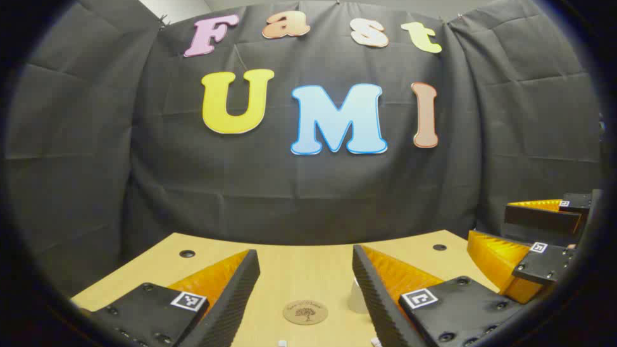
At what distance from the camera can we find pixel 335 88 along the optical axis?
2.654 ft

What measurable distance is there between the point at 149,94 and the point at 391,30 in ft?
4.66

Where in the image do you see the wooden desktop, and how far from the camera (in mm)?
(292, 271), 534 mm

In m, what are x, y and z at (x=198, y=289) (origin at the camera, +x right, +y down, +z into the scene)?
(-0.058, 0.072, 0.080)

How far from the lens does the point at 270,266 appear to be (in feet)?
1.80

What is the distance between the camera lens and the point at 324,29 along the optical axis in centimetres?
78.3

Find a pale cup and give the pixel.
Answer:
(356, 299)

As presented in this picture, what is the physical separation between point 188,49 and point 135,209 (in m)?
1.07

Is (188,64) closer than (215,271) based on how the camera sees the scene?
No

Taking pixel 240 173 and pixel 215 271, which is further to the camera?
pixel 240 173

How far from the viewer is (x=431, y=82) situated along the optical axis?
0.76 meters

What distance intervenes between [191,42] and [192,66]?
219mm

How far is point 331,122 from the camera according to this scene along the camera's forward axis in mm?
813

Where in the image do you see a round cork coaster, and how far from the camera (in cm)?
[305, 312], 34.5 cm

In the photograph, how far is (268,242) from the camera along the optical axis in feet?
2.77

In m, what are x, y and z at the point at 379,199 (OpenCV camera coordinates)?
(0.312, 0.134, 0.849)

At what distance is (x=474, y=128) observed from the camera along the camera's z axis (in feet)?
2.46

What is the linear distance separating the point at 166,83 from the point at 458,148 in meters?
1.54

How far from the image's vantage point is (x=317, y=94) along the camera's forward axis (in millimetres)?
806
